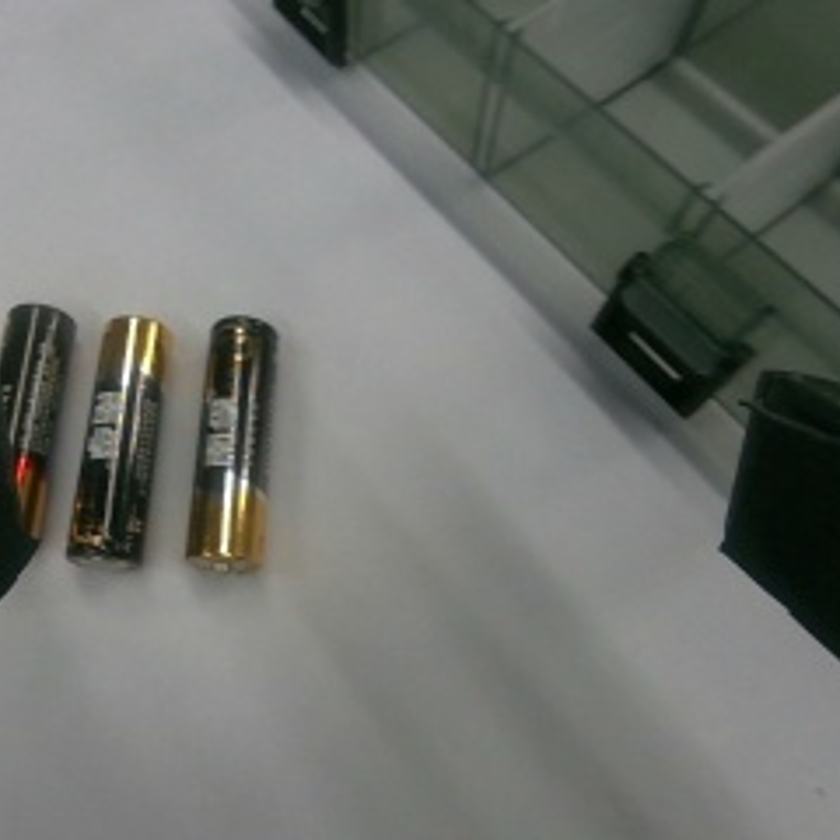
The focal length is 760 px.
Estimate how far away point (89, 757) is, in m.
0.131
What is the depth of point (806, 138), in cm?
12.9
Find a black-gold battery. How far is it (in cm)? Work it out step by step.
Location: (229, 502)
Edges: (224, 568), (245, 317)
Span in pixels = √((245 − 224)² + (568 − 317)²) = 252 px
Physical span ≈ 5.0 cm
Depth = focal length × physical span / span in pixels = 760 × 5.0 / 252 = 15.1 cm
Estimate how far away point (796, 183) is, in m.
0.152
